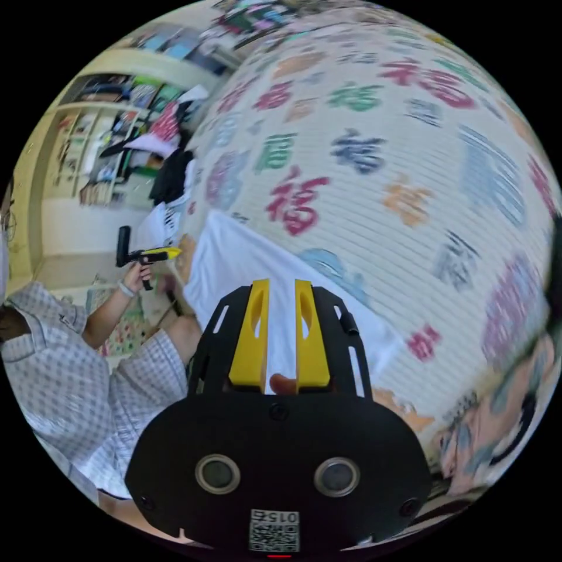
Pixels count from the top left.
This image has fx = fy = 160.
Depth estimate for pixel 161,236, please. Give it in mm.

476

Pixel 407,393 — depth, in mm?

154

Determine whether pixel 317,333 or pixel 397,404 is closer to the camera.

pixel 317,333

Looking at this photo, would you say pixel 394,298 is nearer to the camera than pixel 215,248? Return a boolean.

true

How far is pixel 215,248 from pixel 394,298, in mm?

359

